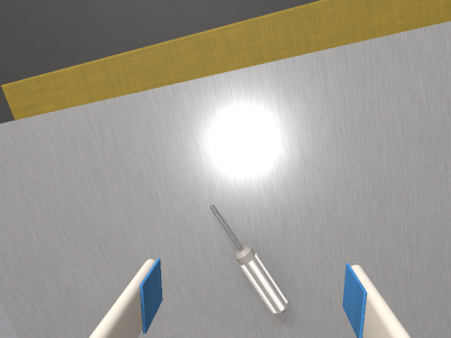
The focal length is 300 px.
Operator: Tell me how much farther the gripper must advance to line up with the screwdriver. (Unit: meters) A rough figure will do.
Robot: roughly 0.11 m
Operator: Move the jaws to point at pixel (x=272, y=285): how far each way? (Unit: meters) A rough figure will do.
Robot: 0.02 m right; 0.07 m down
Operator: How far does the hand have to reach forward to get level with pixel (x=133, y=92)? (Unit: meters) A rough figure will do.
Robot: roughly 0.12 m
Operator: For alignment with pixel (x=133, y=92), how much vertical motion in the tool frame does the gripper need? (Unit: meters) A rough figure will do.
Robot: 0.09 m up
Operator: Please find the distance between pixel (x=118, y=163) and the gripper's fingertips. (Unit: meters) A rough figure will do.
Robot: roughly 0.17 m
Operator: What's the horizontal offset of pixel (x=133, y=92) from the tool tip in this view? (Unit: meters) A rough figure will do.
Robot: 0.09 m left
